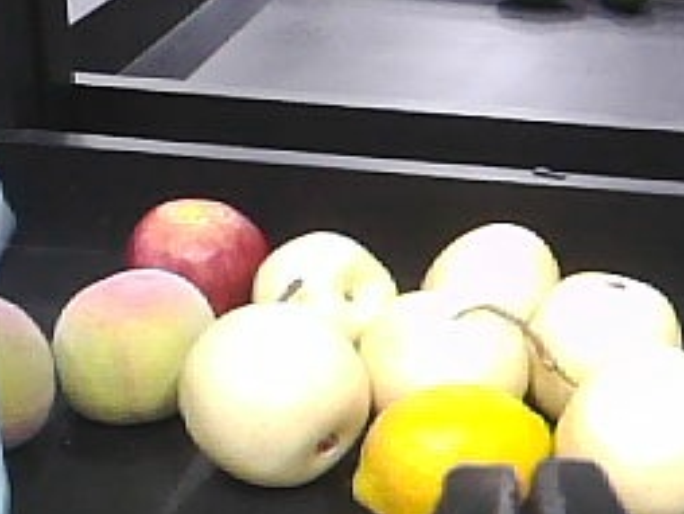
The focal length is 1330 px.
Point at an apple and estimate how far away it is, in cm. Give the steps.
Pixel: (273, 380)
Edge pixels: (209, 328), (338, 458)
Apparent size = sqrt((338 - 209)^2 + (458 - 328)^2) = 183 px
Real size ≈ 8.4 cm
Depth = focal length * real size / apparent size = 1330 * 8.4 / 183 = 61.0 cm
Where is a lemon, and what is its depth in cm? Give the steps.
Pixel: (448, 426)
Edge pixels: (355, 489), (532, 411)
Apparent size = sqrt((532 - 355)^2 + (489 - 411)^2) = 193 px
Real size ≈ 8.5 cm
Depth = focal length * real size / apparent size = 1330 * 8.5 / 193 = 58.6 cm
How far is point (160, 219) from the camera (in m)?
0.736
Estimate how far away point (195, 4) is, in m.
1.394
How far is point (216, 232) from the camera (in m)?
0.735
